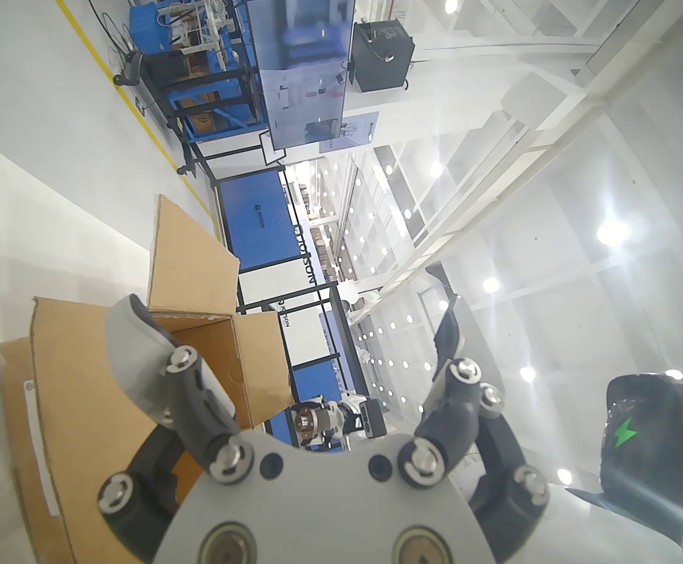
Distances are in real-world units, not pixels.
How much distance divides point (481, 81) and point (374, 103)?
1.601 metres

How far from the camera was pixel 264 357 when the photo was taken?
0.571 meters

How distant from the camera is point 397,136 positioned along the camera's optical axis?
3765 millimetres

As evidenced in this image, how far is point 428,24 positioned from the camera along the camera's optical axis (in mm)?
3343

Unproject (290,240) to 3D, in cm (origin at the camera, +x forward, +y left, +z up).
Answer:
(335.5, 47.6, 60.2)

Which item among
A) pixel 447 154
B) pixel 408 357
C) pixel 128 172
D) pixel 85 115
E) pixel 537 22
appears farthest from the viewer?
pixel 408 357

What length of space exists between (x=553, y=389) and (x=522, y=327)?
1.117m

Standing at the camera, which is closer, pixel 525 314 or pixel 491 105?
pixel 491 105

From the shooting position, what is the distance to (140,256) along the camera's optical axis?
515 mm

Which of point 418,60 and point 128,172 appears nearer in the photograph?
point 128,172

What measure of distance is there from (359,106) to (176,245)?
3620 mm

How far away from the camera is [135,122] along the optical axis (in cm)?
178.2

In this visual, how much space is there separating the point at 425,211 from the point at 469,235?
105.9 cm

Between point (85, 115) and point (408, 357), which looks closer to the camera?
point (85, 115)

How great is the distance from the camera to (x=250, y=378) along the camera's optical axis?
0.532 m

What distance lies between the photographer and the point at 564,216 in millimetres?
3975

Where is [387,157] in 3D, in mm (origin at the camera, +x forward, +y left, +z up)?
(5335, -1295, 2717)

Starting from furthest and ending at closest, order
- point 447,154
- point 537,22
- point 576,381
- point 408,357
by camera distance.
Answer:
point 408,357, point 447,154, point 576,381, point 537,22

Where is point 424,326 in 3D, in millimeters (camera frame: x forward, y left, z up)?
(6257, -2414, -983)

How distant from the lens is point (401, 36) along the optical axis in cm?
272.5

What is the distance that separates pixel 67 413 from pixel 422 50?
449.1 centimetres

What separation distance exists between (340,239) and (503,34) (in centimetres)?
445.4

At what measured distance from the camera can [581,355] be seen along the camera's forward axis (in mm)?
3844
